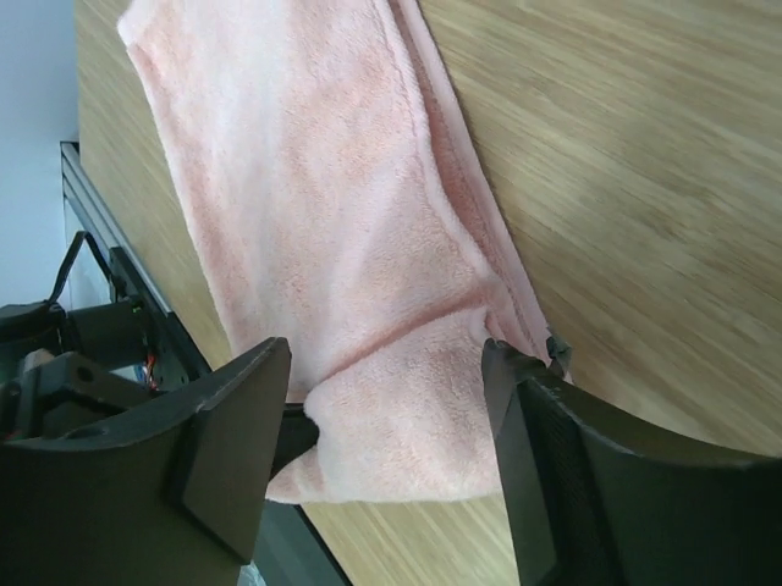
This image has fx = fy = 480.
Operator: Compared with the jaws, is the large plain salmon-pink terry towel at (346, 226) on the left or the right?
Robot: left
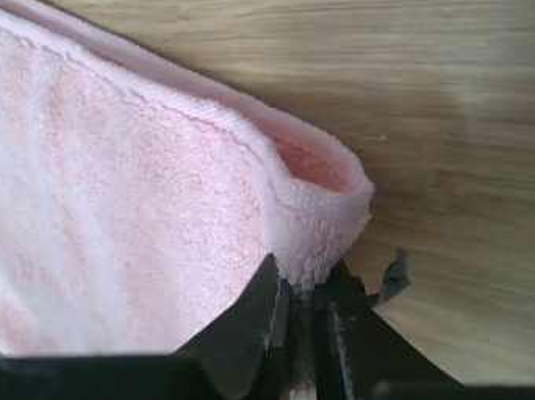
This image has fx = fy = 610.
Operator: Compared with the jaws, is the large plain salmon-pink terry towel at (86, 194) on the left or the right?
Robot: left
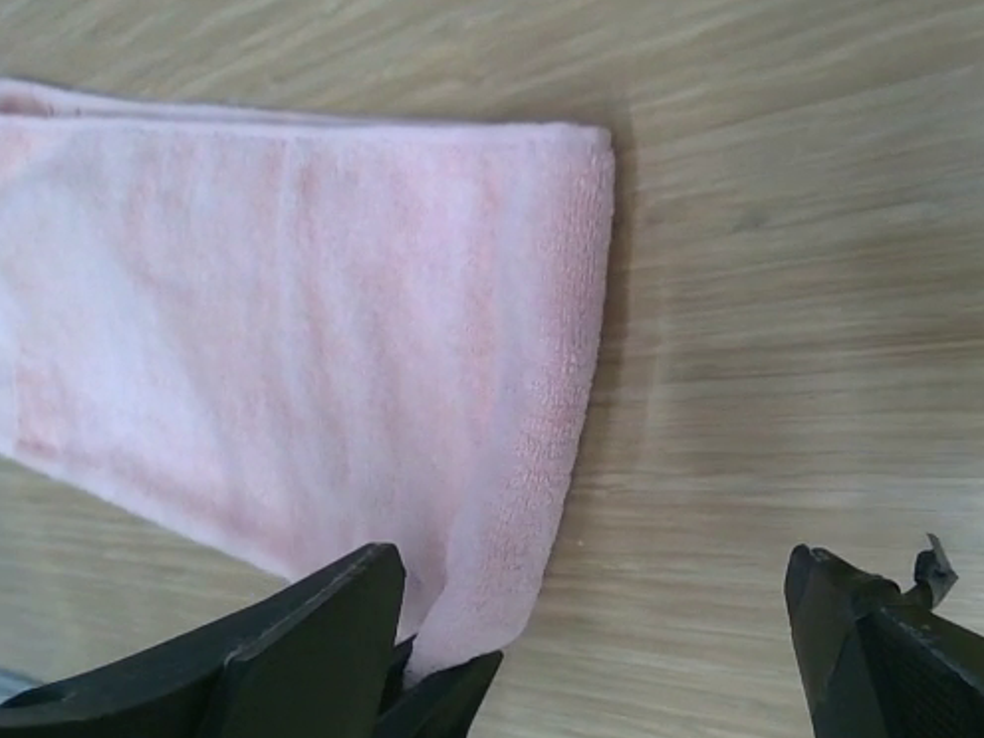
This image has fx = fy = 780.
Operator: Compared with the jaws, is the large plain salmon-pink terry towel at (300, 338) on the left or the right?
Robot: left
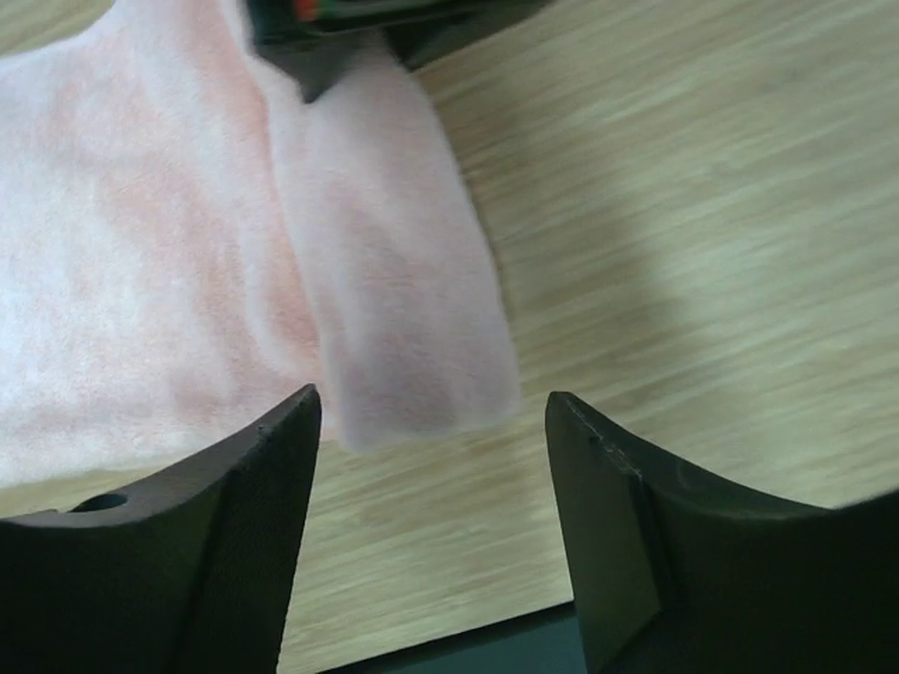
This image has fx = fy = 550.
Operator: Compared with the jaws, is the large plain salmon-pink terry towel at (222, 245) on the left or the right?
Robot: left
